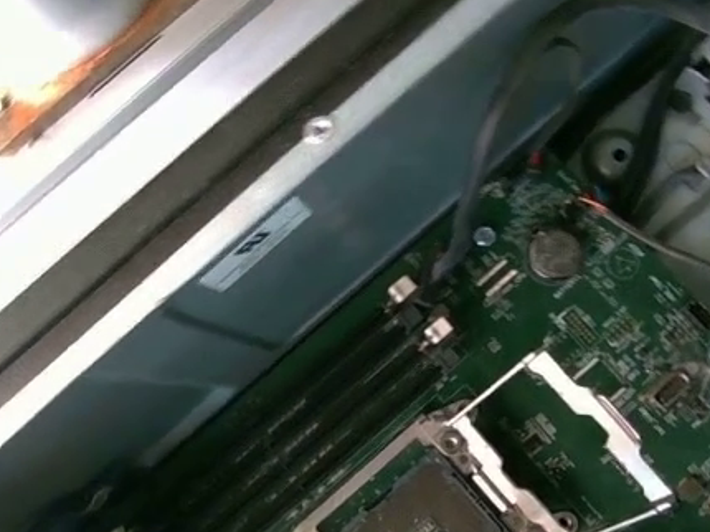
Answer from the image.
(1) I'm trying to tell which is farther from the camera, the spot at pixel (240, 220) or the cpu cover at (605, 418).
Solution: The cpu cover at (605, 418)
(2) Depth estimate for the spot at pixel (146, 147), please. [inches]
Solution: 12.3 in
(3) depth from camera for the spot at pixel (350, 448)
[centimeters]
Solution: 24.6 cm
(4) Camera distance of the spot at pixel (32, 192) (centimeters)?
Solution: 31.5 cm
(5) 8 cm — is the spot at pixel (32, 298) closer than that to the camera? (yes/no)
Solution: No
